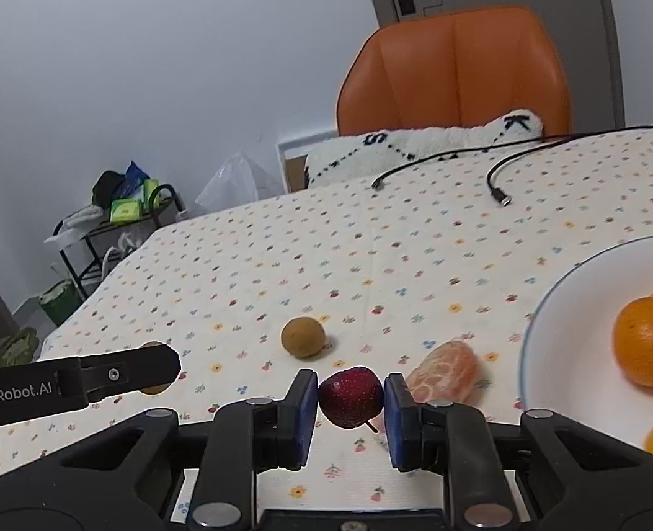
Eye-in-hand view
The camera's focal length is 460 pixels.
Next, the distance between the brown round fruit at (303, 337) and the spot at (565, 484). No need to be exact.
That's roughly 0.23 m.
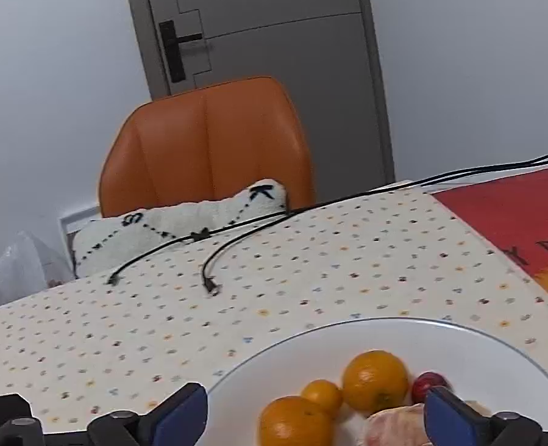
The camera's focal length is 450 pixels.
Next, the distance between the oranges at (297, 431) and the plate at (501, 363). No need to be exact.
That's roughly 0.12 m.
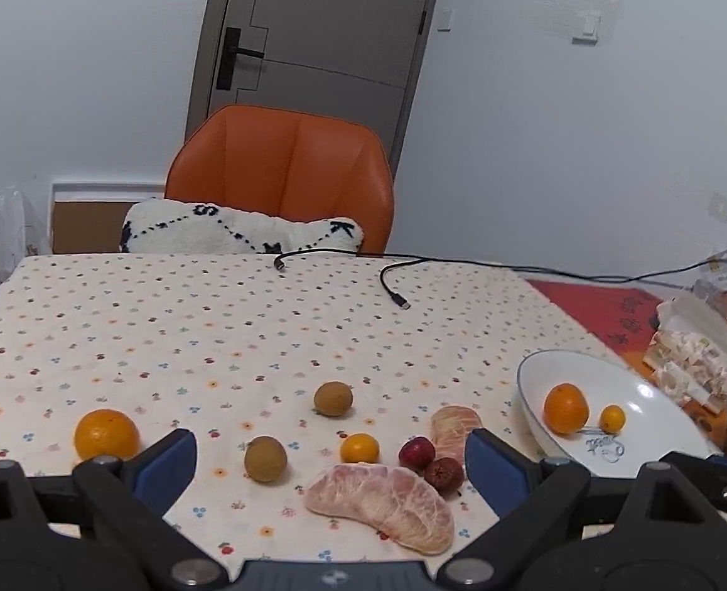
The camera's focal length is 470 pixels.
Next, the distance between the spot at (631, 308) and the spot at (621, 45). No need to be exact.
That's roughly 0.73 m.
